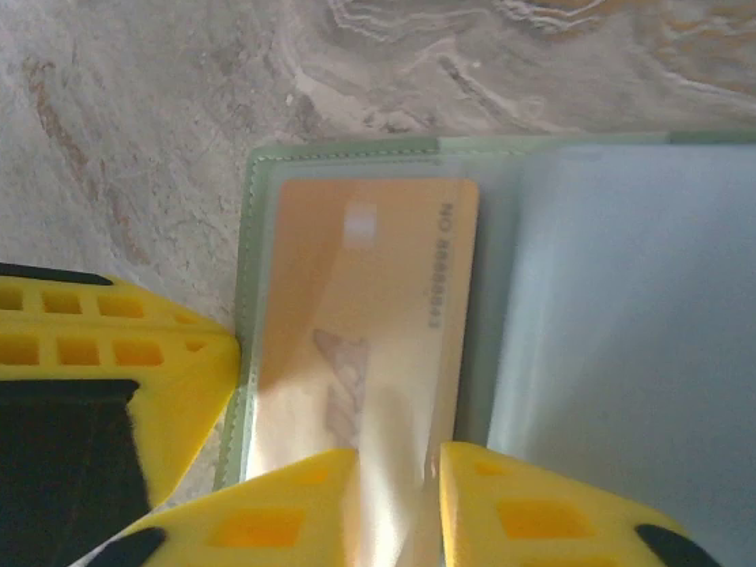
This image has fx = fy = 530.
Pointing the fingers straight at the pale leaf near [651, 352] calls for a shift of 44 mm to the right and 19 mm up.
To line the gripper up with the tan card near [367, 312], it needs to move 7 mm to the left.
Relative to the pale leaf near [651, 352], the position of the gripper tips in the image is lower.
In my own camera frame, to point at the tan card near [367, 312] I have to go up.
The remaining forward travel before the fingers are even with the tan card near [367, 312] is 33 mm.
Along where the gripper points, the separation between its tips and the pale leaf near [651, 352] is 8 mm.
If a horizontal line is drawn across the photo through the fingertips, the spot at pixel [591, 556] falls below it.
